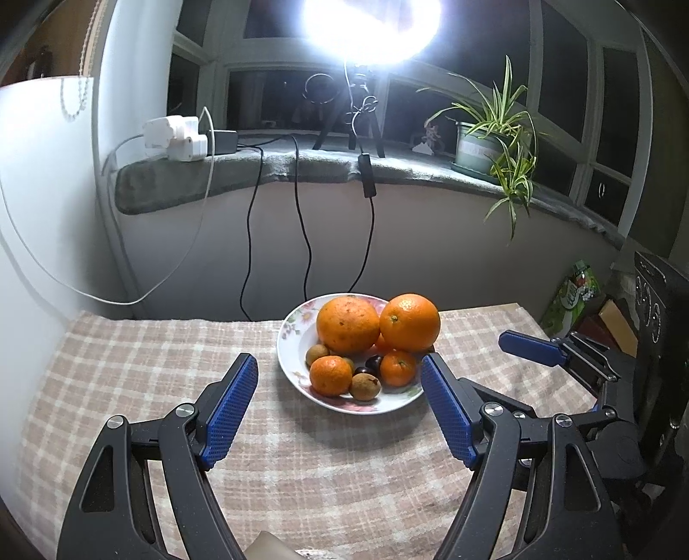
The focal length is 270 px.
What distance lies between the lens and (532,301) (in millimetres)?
637

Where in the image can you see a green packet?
(571, 297)

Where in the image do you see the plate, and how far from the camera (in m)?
(290, 351), 0.274 m

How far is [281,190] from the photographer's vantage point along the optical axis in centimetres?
37.9

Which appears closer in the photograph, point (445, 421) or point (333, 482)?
point (445, 421)

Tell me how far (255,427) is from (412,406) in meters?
0.163

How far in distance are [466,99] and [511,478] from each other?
4.488 ft

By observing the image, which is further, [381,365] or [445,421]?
[381,365]

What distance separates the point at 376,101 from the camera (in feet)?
1.194

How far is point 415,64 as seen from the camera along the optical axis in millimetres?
800

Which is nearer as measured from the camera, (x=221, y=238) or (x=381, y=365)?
(x=381, y=365)

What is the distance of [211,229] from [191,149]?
0.460 ft

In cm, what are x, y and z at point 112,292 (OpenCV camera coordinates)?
(-45.7, 1.1, 38.7)

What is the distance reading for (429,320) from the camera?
0.830ft

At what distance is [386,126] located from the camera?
97.8 cm

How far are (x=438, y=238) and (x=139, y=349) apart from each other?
52.0cm

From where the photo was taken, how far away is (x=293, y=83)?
85.3 centimetres

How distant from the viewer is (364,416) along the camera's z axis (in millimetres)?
246

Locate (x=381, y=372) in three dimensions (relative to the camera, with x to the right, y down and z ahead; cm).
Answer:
(4.2, 8.7, 25.7)
